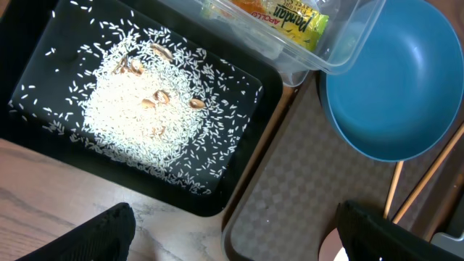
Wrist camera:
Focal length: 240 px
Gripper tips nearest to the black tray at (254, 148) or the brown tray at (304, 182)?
The black tray
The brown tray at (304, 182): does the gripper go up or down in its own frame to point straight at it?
Down
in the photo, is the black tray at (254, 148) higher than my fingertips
Yes
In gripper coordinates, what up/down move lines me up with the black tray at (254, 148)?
Down 77 mm
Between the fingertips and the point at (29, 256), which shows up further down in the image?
The point at (29, 256)
